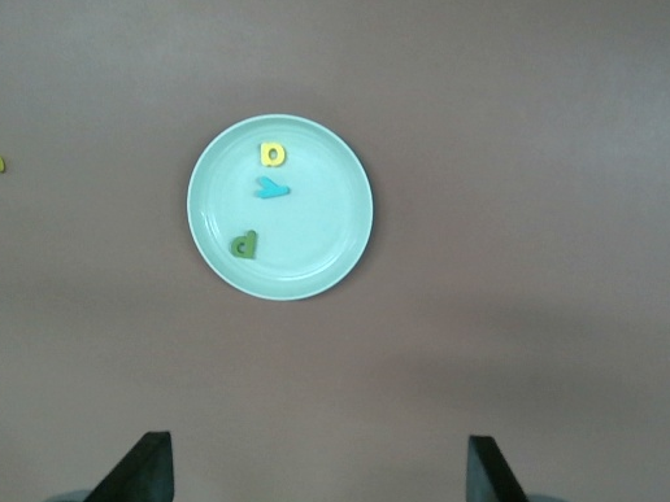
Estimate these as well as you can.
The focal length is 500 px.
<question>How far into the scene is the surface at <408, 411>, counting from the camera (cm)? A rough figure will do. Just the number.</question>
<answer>61</answer>
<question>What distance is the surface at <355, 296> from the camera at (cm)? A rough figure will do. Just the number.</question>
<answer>58</answer>
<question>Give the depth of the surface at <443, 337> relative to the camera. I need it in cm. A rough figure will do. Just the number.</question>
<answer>59</answer>
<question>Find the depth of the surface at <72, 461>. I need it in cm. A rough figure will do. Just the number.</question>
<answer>64</answer>
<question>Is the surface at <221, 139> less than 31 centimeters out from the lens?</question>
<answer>no</answer>
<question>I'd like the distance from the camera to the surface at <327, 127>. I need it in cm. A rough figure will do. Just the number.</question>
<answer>55</answer>
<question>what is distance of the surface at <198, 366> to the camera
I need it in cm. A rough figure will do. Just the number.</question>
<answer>61</answer>
